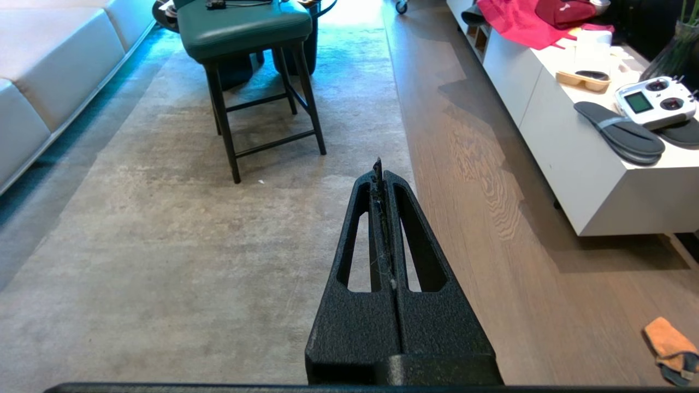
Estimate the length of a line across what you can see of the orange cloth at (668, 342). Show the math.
Real span ≈ 10.2 cm
Edges: (656, 357), (679, 331)
Apparent span = √((679 - 656)² + (357 - 331)²) = 35 px
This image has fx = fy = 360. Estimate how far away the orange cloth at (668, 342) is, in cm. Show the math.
Distance from the camera = focal length × real span / apparent span = 360 × 10.2 / 35 = 104.9 cm
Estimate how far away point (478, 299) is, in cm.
112.4
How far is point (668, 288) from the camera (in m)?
1.127
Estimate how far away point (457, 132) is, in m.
1.705
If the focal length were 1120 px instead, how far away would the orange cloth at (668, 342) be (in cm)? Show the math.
Distance from the camera = focal length × real span / apparent span = 1120 × 10.2 / 35 = 326.4 cm
